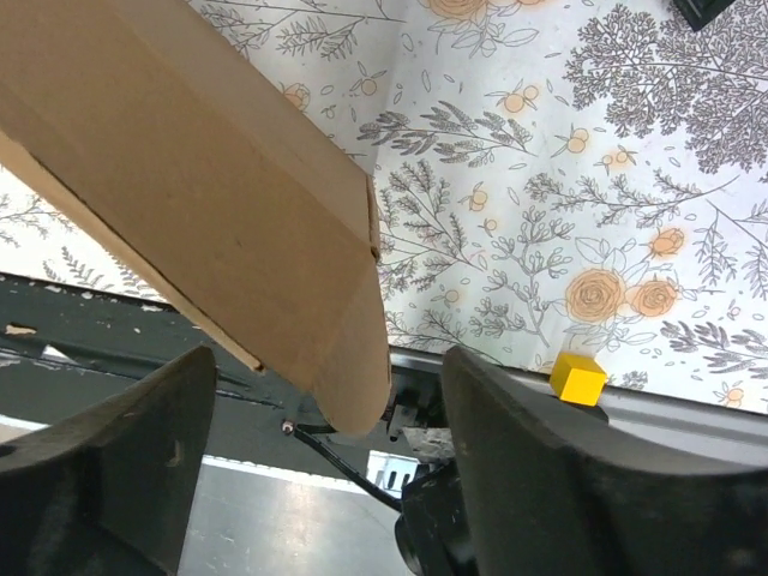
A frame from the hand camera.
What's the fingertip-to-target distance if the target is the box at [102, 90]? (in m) 0.090 metres
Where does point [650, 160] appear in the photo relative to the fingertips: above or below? above
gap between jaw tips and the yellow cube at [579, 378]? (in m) 0.265 metres
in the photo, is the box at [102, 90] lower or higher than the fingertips higher
